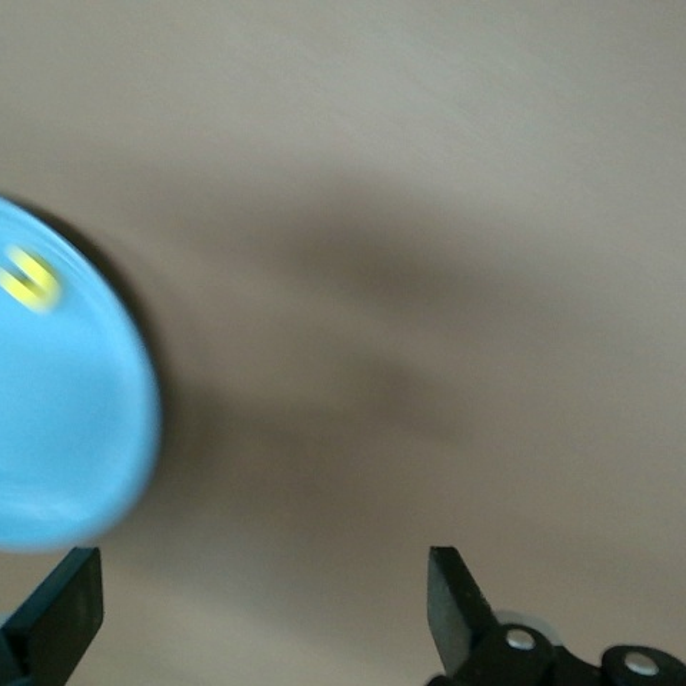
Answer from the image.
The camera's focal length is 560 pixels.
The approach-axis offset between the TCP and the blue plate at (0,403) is 6 inches.
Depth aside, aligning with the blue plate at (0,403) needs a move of 6 inches left and 1 inch up.
